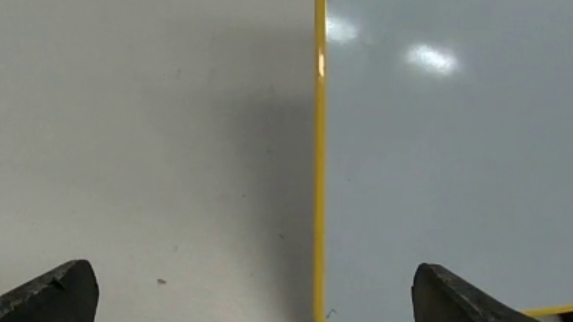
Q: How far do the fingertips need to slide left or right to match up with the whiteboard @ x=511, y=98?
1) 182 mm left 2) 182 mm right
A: 2
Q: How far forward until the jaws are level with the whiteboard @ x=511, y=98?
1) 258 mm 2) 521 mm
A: 1
